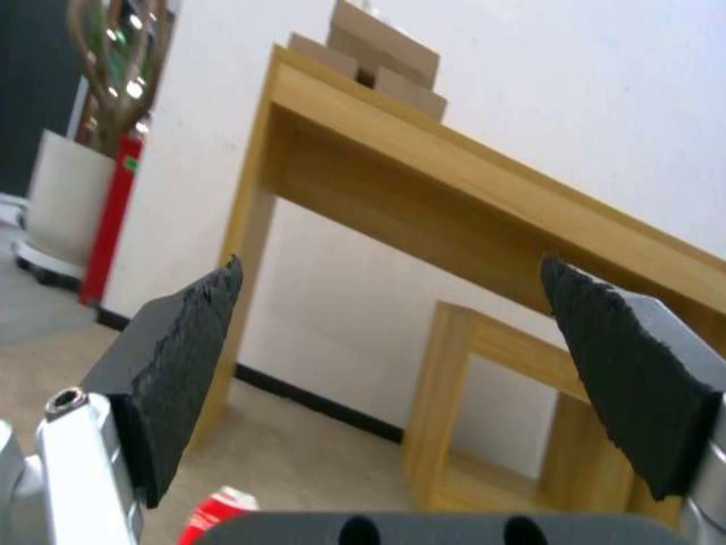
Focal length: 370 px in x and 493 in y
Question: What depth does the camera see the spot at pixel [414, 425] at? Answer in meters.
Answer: Around 1.29 meters

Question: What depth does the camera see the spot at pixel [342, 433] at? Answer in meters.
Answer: Around 1.36 meters

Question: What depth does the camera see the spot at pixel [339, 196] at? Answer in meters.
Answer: Around 1.19 meters

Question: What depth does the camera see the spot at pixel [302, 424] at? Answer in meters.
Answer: Around 1.29 meters

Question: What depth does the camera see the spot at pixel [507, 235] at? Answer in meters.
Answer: Around 1.18 meters

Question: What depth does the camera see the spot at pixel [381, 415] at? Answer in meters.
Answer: Around 1.49 meters

